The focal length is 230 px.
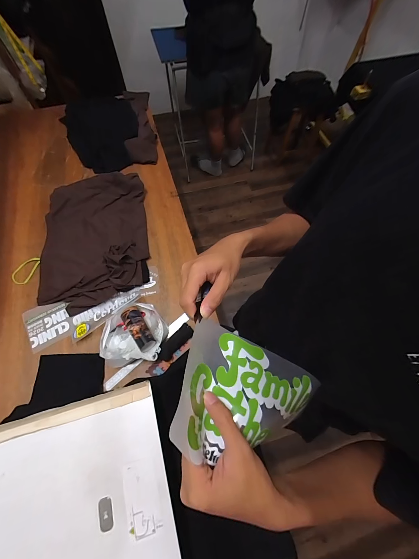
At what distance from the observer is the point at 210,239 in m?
1.85

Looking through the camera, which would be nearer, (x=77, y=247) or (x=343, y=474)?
(x=343, y=474)

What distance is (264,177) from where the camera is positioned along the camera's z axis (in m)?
2.15

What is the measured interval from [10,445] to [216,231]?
1664 millimetres

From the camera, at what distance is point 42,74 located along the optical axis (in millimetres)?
1136

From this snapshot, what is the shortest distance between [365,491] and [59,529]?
52.2cm

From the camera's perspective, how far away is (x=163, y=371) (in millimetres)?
694

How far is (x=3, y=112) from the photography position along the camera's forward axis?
1.15 meters

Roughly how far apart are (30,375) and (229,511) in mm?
731

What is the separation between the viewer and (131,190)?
946 mm

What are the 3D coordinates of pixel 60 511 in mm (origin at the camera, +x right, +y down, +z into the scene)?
(-278, 432, 431)

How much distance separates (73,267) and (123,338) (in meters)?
0.32

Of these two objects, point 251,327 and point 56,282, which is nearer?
point 251,327

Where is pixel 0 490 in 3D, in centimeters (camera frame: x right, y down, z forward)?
(-40.7, 41.2, 45.0)

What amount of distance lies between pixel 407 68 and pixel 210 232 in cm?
156.6

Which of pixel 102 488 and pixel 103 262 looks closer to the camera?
pixel 102 488

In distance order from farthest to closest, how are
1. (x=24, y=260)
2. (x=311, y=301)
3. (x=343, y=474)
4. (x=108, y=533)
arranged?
(x=24, y=260) → (x=108, y=533) → (x=311, y=301) → (x=343, y=474)

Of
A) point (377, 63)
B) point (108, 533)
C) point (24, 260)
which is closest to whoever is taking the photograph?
point (108, 533)

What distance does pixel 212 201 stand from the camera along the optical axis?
2.02 meters

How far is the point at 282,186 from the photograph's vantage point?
2.12 m

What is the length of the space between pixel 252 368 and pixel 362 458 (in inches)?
7.73

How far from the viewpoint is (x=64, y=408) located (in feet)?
1.70

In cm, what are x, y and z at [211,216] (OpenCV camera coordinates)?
(1.4, -53.6, 195.8)
